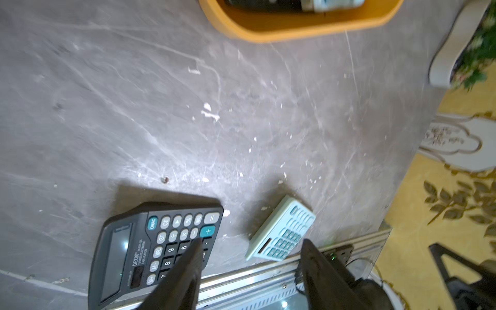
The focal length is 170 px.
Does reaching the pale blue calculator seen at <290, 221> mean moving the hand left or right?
Right.
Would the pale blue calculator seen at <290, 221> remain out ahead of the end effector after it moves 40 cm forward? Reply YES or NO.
NO.
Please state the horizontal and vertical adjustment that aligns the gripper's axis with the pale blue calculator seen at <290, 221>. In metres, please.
0.075 m to the right, then 0.163 m down.
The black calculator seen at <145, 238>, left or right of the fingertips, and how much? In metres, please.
0.126 m to the left.
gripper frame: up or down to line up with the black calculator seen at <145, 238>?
Down.
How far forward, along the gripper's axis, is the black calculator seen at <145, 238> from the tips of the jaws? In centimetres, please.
8.0 cm.
